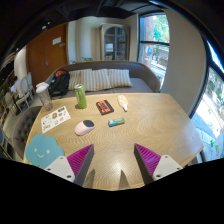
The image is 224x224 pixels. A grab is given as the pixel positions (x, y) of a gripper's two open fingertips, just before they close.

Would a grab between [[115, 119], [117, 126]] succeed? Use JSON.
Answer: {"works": true}

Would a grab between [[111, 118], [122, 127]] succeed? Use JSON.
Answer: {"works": true}

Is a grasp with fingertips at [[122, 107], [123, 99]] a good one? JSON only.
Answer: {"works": false, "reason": "too_narrow"}

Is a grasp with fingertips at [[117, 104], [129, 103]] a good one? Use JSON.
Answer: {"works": true}

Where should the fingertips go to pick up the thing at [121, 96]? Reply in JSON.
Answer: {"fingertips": [[117, 103], [128, 103]]}

